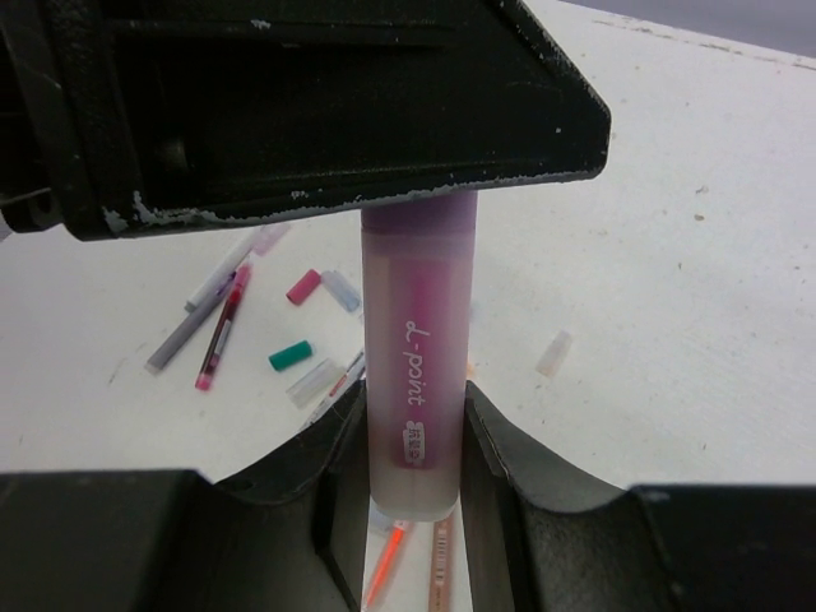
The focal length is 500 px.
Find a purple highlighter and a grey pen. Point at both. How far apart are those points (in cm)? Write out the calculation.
Purple highlighter: pixel (417, 242), depth ≈ 10.0 cm
Grey pen: pixel (196, 318), depth ≈ 41.1 cm
Gap across the image ≈ 18.3 cm
Depth gap = 41.1 − 10.0 = 31.1 cm
Straight-line distance = √(gap across the image² + depth gap²) = √(18.3² + 31.1²) = 36.1 cm
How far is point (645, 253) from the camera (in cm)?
36.6
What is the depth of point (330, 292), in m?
0.40
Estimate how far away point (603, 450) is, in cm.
30.5
